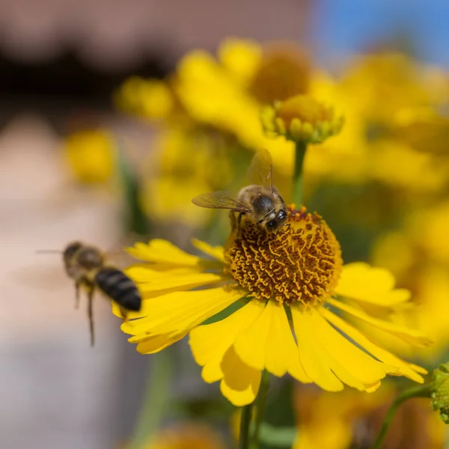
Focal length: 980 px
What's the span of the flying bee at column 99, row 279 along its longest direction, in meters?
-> 0.017 meters.
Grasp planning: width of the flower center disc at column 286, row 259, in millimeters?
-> 18 millimeters.
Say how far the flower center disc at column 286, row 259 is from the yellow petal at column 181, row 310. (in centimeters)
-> 1.9 centimeters.
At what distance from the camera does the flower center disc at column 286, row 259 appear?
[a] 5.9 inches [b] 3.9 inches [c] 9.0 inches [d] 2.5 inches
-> a
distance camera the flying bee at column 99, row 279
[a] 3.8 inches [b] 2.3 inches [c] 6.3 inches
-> c
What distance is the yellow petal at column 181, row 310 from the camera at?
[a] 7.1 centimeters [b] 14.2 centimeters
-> b
